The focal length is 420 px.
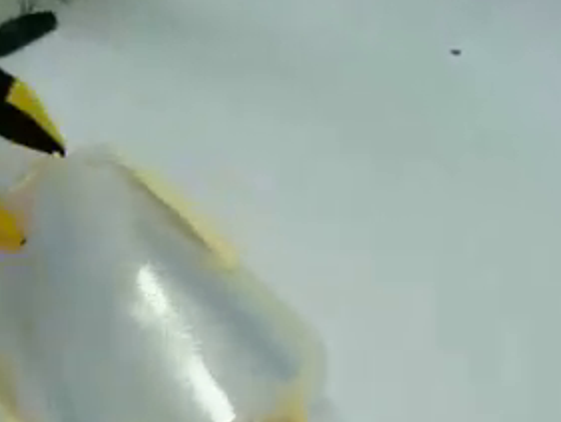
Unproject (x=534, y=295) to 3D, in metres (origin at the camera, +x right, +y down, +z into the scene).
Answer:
(0.162, 0.049, 0.230)

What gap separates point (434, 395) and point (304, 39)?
348mm

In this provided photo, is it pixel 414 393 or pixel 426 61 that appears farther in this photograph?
pixel 426 61

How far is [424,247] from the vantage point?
0.833ft

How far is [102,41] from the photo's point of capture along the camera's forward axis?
0.44 metres

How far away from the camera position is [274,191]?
0.929ft

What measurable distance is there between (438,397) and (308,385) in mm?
70

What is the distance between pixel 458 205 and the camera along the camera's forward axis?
273mm

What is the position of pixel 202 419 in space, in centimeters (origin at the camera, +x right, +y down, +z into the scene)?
(-3.5, 10.0, 18.4)

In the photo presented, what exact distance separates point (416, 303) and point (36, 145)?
23.3 cm

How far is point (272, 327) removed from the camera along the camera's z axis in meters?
0.22

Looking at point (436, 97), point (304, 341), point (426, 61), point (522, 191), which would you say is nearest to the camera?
point (304, 341)

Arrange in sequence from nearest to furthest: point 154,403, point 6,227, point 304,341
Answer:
point 6,227
point 154,403
point 304,341

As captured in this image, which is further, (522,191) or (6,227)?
(522,191)

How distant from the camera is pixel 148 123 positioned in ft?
1.10

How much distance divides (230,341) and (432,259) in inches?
5.15

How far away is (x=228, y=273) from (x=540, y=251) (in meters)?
0.21

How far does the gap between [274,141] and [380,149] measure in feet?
0.26

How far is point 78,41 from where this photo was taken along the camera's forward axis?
1.480 ft

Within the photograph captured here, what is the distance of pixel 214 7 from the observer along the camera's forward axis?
0.47m

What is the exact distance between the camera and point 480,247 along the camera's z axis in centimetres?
25.2

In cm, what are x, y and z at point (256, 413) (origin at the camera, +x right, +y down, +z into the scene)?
(-0.9, 9.7, 18.8)

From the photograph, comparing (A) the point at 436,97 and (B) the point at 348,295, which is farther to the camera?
(A) the point at 436,97
